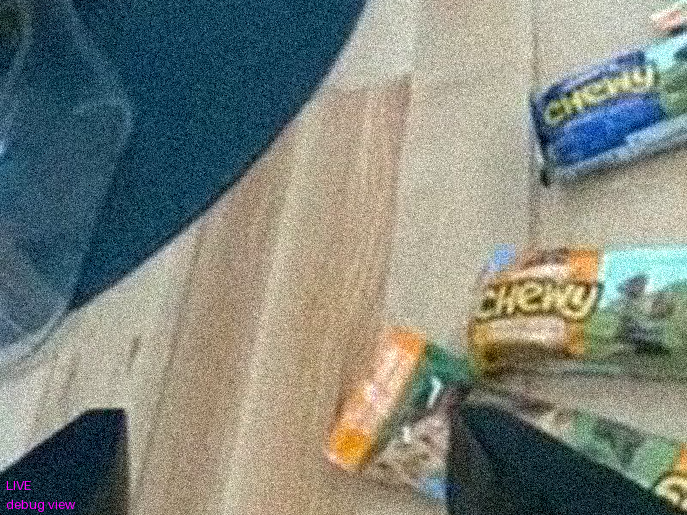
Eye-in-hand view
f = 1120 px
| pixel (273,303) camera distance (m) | 0.366 |
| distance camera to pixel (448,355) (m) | 0.305 |
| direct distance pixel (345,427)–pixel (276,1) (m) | 0.241 |
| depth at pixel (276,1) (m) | 0.486 |
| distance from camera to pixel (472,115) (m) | 0.381 |
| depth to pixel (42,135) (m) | 0.412 |
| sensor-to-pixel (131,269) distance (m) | 0.411 |
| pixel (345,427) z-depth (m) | 0.306 |
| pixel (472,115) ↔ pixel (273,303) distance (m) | 0.092 |
